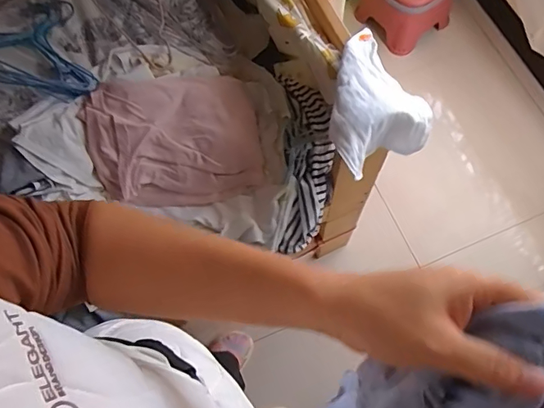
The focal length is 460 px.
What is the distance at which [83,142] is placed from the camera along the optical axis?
815mm

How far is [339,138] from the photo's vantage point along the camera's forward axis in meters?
0.634

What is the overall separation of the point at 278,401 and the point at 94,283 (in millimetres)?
1037

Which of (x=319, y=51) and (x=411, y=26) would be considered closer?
(x=319, y=51)

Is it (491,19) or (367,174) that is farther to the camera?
(491,19)

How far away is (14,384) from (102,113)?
66.0 centimetres

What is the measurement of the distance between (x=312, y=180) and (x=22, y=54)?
591mm

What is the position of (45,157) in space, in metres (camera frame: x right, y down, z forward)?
(-0.383, -0.078, 0.790)

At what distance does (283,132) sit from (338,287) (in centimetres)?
60.1

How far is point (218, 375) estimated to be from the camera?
482 mm

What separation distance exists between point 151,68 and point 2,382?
745 mm

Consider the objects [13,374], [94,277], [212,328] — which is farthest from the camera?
[212,328]

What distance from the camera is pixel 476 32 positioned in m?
1.609

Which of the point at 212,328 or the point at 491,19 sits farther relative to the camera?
the point at 491,19

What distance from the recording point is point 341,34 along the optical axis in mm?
799

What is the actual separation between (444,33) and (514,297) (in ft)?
5.359

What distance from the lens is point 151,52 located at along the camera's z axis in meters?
0.871

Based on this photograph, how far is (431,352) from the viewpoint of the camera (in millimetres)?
242

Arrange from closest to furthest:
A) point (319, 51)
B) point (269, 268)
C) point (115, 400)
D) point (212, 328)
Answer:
1. point (115, 400)
2. point (269, 268)
3. point (319, 51)
4. point (212, 328)

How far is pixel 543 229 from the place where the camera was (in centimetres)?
137.6

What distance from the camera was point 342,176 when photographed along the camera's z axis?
2.867ft

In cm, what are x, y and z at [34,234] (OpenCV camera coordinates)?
(-14.9, 1.9, 29.4)

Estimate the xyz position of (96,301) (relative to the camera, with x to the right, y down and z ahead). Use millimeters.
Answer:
(-124, 69, 330)
